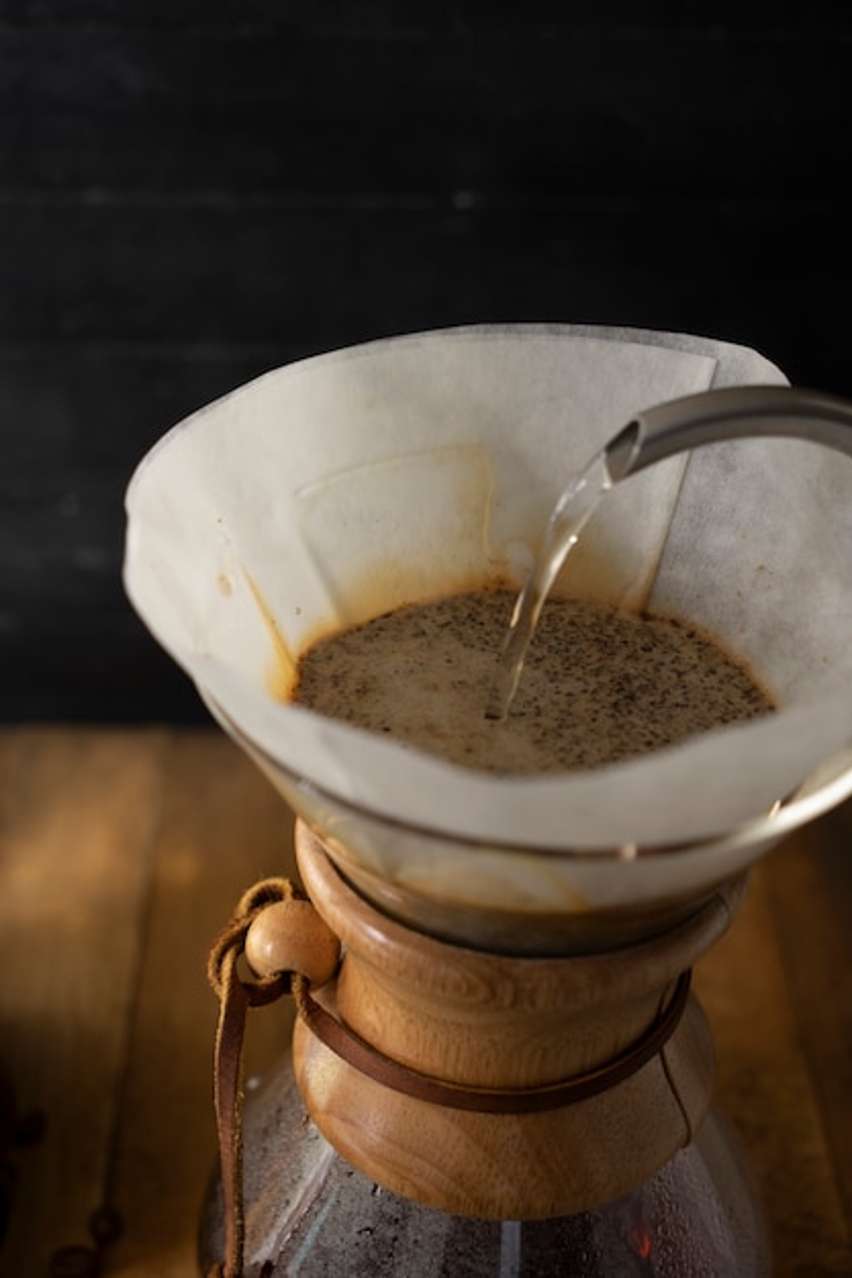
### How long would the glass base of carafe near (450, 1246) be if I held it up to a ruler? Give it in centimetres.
12.3 centimeters.

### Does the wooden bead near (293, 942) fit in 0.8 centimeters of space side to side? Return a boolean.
False

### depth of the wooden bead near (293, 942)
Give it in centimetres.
52.9 centimeters.

